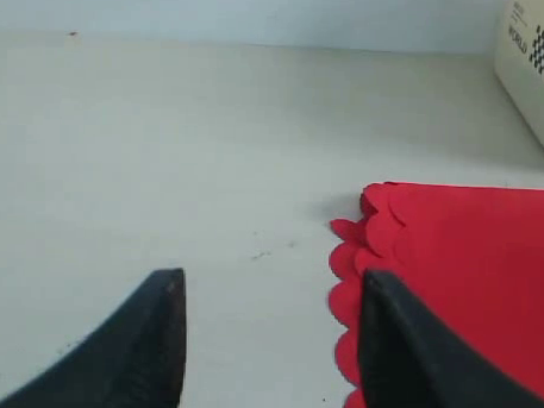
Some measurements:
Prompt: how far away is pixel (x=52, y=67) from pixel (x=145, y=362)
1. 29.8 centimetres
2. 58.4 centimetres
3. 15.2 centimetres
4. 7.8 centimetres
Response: 2. 58.4 centimetres

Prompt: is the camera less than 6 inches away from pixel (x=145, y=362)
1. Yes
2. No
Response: 1. Yes

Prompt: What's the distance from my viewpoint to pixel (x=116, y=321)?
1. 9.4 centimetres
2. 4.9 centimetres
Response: 1. 9.4 centimetres

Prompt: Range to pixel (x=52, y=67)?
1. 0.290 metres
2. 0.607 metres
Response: 2. 0.607 metres

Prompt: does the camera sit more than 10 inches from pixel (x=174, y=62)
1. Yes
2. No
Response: 1. Yes

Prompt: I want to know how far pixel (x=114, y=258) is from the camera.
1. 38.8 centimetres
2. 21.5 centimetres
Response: 1. 38.8 centimetres

